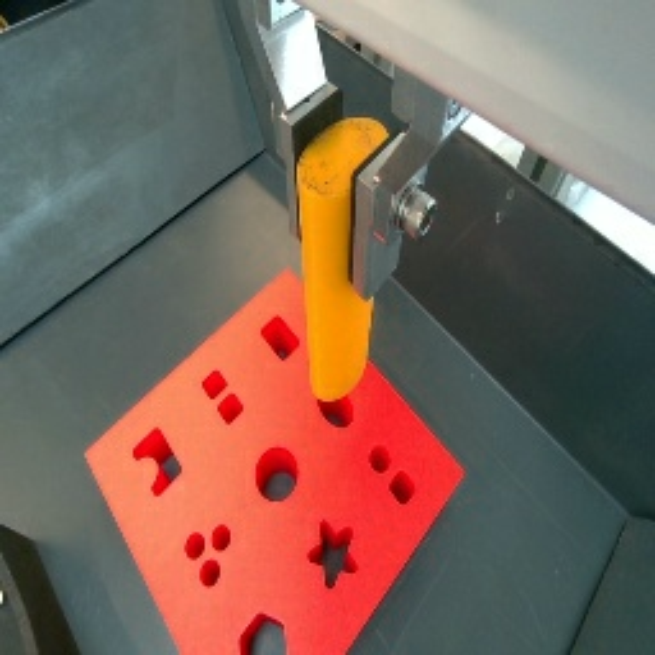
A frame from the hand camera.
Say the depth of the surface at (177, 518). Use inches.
about 12 inches

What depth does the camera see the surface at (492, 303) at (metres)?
about 0.40 metres

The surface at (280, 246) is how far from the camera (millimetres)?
about 500 millimetres

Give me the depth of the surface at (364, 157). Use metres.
about 0.13 metres

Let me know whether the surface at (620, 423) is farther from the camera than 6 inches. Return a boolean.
true

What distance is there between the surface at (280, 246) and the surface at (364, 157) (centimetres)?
about 38 centimetres

